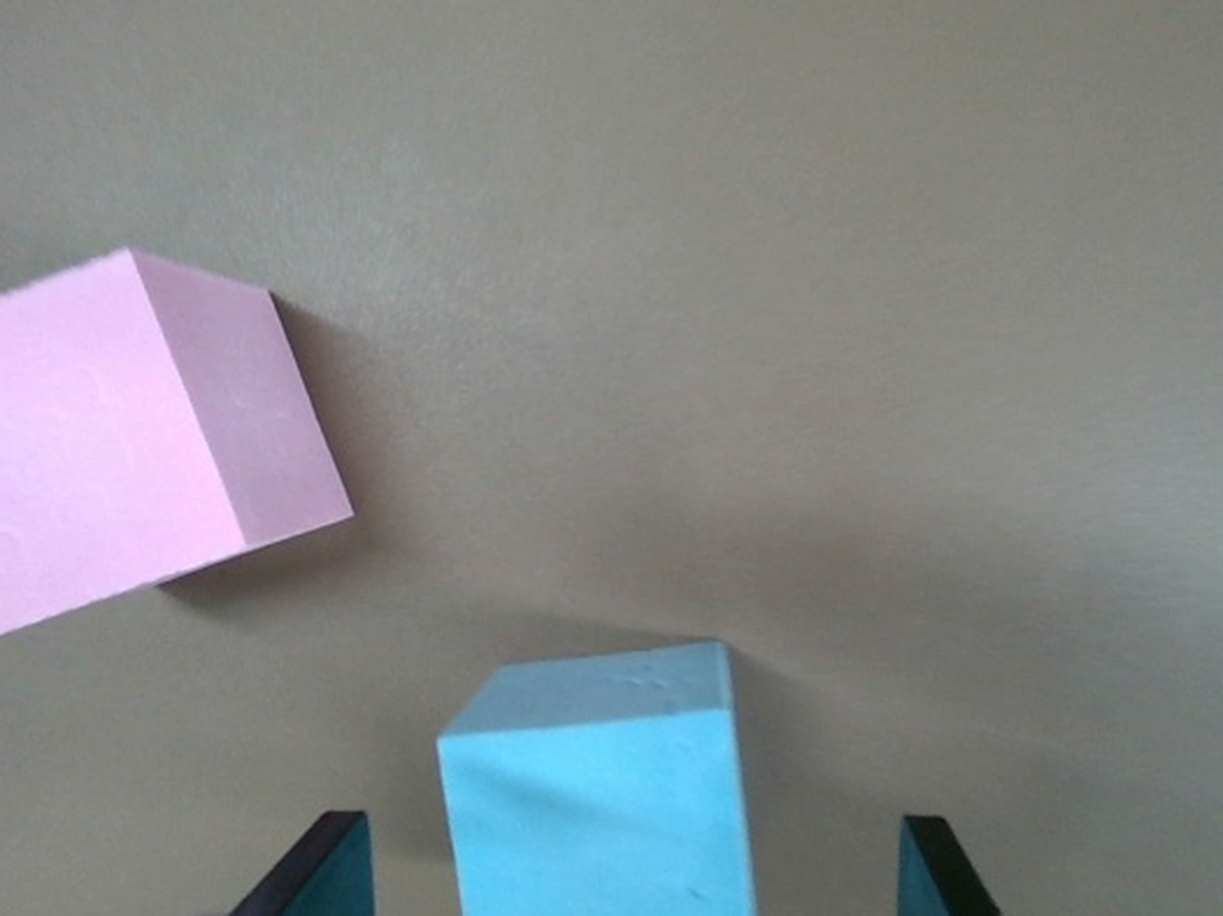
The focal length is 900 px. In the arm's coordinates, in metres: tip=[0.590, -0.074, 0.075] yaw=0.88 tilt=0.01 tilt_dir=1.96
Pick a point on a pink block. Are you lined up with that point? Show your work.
Pink block: pixel (133, 440)
Spot straight below the gripper: (640, 817)
Gap right in the picture ≈ -0.099 m
Gap up in the picture ≈ 0.080 m
Picture right, in the arm's axes = (cos(yaw), sin(yaw)) = (cos(0.88), sin(0.88)) = (0.637, 0.771)
Picture up, in the arm's axes = (-sin(yaw), cos(yaw)) = (-0.771, 0.637)
Move = gap right × picture right + gap up × picture up = -0.099 × (0.637, 0.771) + 0.080 × (-0.771, 0.637) = (-0.125, -0.025) m
New position = tip + move = (0.590, -0.074) + (-0.125, -0.025) = (0.465, -0.099) m
Length of the move = √((-0.125)² + (-0.025)²) = 0.127 m
Lined up (within 0.02 m)? 0.127 ≥ 0.02, so no
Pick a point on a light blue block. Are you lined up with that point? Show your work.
Light blue block: pixel (587, 770)
Spot straight below the gripper: (640, 817)
Gap right in the picture ≈ -0.011 m
Gap up in the picture ≈ 0.010 m
Picture right, in the arm's axes = (cos(yaw), sin(yaw)) = (cos(0.88), sin(0.88)) = (0.637, 0.771)
Picture up, in the arm's axes = (-sin(yaw), cos(yaw)) = (-0.771, 0.637)
Move = gap right × picture right + gap up × picture up = -0.011 × (0.637, 0.771) + 0.010 × (-0.771, 0.637) = (-0.015, -0.002) m
New position = tip + move = (0.590, -0.074) + (-0.015, -0.002) = (0.575, -0.076) m
Length of the move = √((-0.015)² + (-0.002)²) = 0.015 m
Lined up (within 0.02 m)? 0.015 < 0.02, so yes
